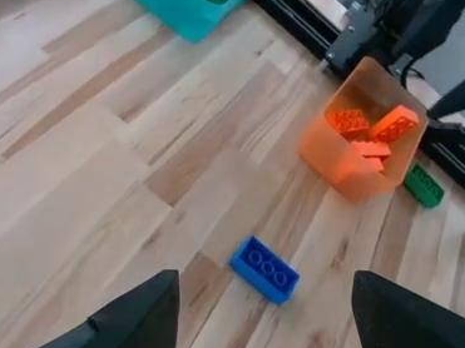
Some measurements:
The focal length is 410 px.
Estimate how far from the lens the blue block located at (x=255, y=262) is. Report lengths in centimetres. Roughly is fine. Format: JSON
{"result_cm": 39}
